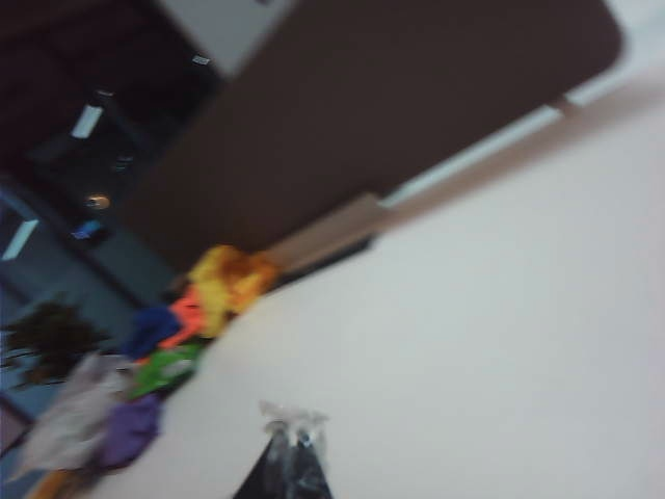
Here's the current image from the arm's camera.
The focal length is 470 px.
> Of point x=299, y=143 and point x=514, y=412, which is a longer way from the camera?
point x=299, y=143
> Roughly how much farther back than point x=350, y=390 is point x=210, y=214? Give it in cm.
62.6
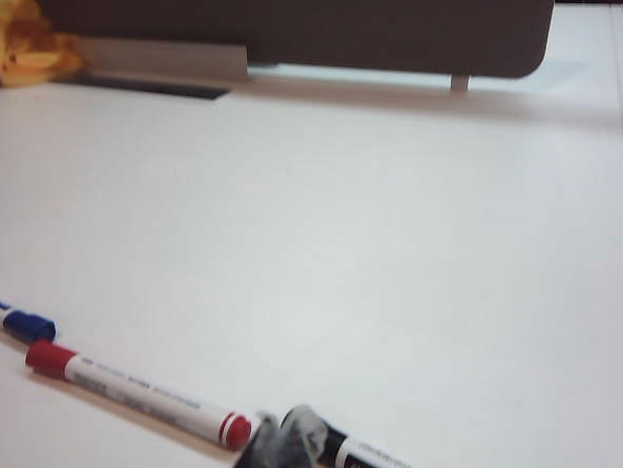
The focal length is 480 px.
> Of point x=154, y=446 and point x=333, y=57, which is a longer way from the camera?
point x=333, y=57
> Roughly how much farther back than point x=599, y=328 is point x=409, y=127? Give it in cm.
28.2
